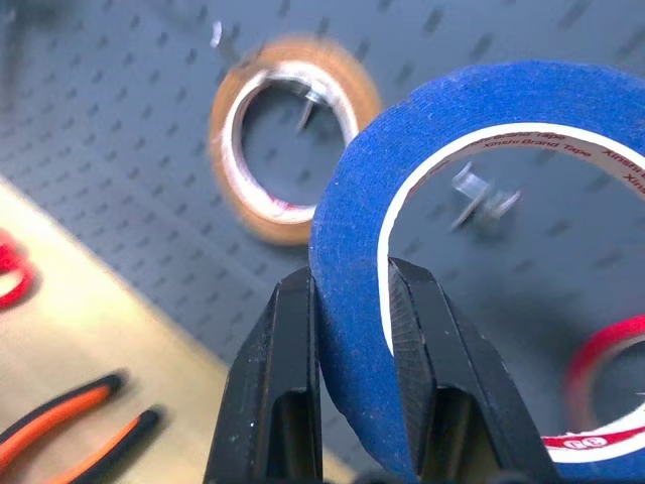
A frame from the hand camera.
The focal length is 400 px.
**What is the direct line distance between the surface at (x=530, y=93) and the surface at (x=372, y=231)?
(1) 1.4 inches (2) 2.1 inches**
2

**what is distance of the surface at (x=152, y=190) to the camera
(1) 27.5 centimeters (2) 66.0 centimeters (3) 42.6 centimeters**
1

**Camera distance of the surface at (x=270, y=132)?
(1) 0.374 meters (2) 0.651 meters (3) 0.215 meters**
3

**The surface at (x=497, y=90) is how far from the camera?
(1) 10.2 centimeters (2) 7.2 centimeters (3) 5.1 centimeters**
1

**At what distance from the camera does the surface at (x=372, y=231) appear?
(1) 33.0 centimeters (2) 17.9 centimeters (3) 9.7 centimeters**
3

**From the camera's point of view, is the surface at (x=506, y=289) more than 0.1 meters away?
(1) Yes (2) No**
1

